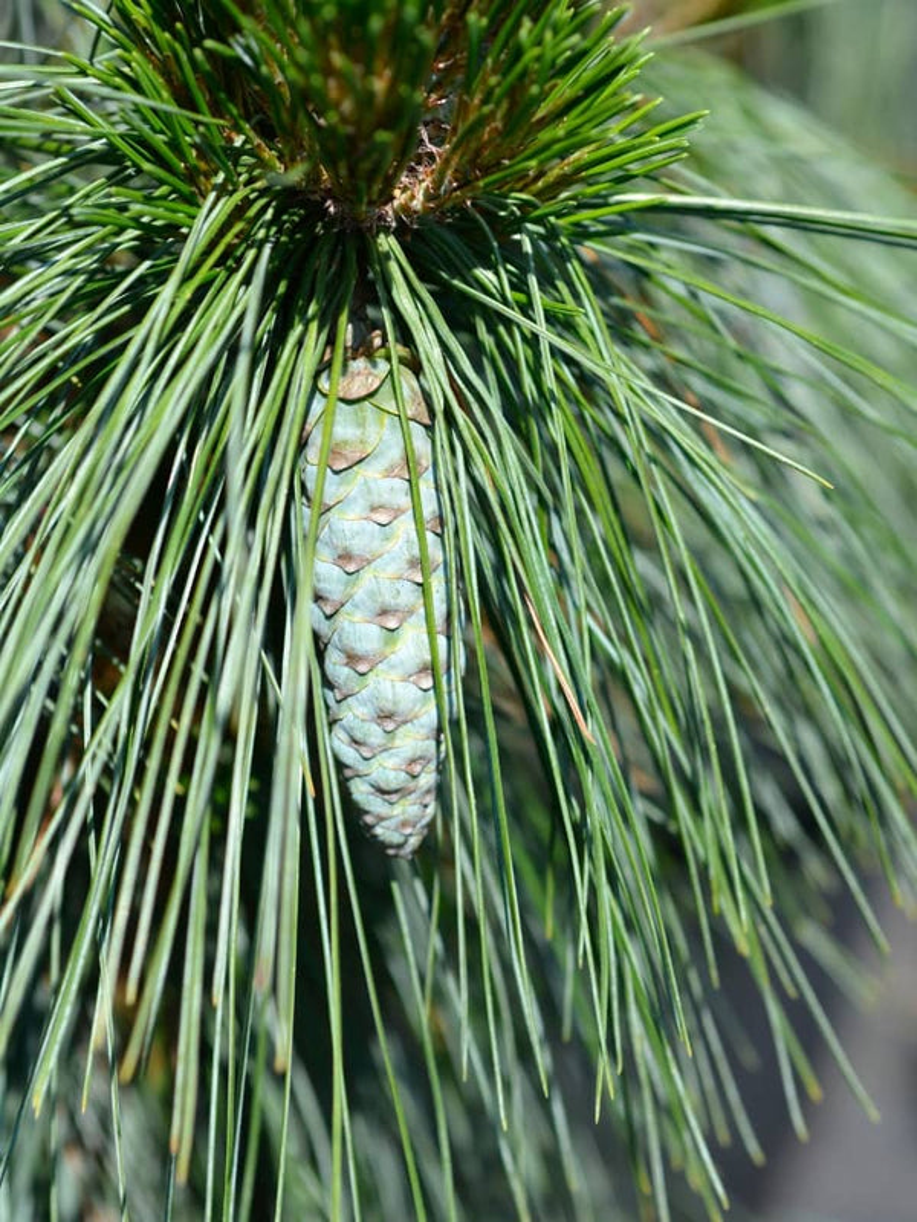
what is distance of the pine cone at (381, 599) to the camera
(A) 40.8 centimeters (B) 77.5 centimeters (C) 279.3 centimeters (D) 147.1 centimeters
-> A
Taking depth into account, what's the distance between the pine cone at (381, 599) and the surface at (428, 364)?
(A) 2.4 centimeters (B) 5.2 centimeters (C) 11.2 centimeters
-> B
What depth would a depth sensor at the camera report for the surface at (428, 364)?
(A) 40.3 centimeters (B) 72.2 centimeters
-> A
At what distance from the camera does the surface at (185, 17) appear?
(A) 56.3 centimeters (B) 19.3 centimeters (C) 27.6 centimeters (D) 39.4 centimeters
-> D
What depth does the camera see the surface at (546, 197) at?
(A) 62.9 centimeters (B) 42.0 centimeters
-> B
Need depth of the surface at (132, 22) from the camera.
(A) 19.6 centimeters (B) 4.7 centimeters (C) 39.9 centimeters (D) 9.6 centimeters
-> C
